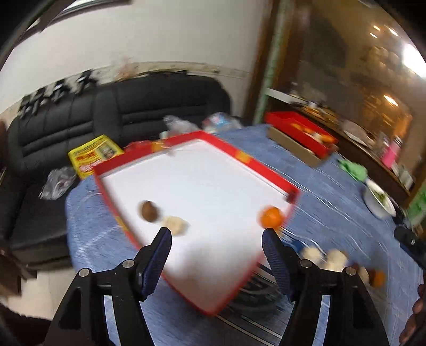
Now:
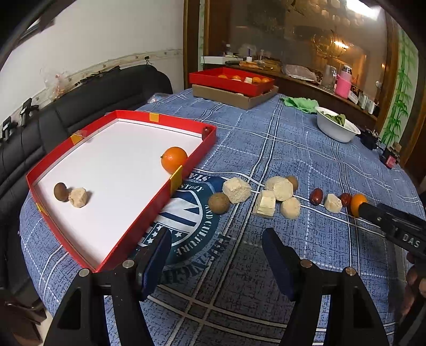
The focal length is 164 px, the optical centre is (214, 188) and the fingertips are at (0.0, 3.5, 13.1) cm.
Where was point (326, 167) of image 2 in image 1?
[365, 244]
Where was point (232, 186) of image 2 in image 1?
[311, 253]
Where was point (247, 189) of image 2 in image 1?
[320, 258]
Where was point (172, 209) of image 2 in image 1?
[267, 262]
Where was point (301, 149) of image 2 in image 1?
[351, 223]
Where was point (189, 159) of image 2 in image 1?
[282, 220]
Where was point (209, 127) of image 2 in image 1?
[295, 190]
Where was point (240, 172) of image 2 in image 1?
[313, 240]
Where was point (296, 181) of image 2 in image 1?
[347, 256]
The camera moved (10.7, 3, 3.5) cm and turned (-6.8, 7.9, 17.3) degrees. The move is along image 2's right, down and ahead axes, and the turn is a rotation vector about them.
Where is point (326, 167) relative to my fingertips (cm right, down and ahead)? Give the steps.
In image 1: (365, 244)
Lens distortion: too large to triangulate
Depth by eye ≈ 23.4 cm
Right of the camera ≈ 19.5 cm
Down from the camera ≈ -3.7 cm
Offset = (right, down, depth) - fingertips = (19.5, -3.7, 23.4) - (0.0, 3.5, 13.1) = (19.5, -7.2, 10.3) cm
Between the fingers? no
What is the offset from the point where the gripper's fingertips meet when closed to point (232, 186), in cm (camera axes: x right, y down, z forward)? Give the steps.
In image 1: (311, 253)
Lens distortion: too large to triangulate
Depth by eye ≈ 17.1 cm
Right of the camera = (x - centre x) · depth / focal length = (232 - 214) · 17.1 / 164 = 1.9 cm
Down from the camera = (y - centre y) · depth / focal length = (186 - 188) · 17.1 / 164 = -0.2 cm
Offset = (right, down, depth) - fingertips = (1.9, -0.2, 17.1) - (0.0, 3.5, 13.1) = (1.9, -3.7, 4.0) cm
Between the fingers? no
